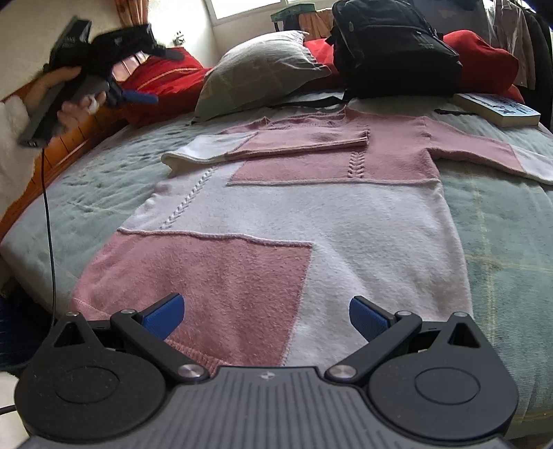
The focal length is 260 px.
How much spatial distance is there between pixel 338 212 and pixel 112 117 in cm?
150.5

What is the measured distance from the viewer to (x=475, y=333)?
63mm

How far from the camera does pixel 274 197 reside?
0.313 m

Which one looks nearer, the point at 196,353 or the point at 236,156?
the point at 196,353

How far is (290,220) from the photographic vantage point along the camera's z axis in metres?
0.275

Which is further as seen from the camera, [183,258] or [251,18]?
[251,18]

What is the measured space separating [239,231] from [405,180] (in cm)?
20.5

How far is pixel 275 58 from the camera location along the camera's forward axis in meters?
0.650

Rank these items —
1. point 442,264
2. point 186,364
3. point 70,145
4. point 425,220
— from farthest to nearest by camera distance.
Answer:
1. point 70,145
2. point 425,220
3. point 442,264
4. point 186,364

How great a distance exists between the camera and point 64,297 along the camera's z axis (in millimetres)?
288

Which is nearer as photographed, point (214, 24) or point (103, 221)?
point (103, 221)

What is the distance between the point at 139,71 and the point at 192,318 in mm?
1348

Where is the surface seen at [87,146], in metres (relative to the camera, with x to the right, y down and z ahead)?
(-0.975, -0.489, 1.065)

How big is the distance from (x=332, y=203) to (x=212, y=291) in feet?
0.519

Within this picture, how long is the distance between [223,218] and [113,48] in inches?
10.25

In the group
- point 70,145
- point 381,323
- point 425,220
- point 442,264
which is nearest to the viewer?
point 381,323

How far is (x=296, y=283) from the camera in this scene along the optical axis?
0.702 feet

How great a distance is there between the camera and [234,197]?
331 mm

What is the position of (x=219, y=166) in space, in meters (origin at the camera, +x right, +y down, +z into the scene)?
(-0.083, -0.119, 0.415)

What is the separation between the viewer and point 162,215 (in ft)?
1.147

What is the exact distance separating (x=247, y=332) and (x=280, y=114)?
1.809 ft

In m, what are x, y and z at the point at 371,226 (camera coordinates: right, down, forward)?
(0.100, -0.011, 0.237)

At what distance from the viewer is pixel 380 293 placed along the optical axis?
7.42 inches
